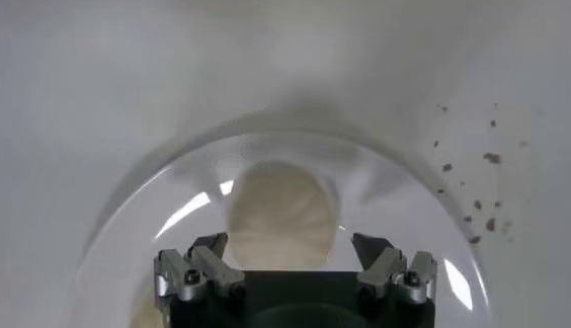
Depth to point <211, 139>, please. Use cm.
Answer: 26.9 cm
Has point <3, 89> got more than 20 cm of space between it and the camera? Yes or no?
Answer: yes
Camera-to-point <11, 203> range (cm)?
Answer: 25.5 cm
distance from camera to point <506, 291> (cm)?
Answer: 28.0 cm
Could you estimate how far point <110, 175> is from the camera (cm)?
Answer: 26.2 cm
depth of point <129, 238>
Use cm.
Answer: 24.4 cm
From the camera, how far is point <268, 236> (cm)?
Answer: 26.3 cm
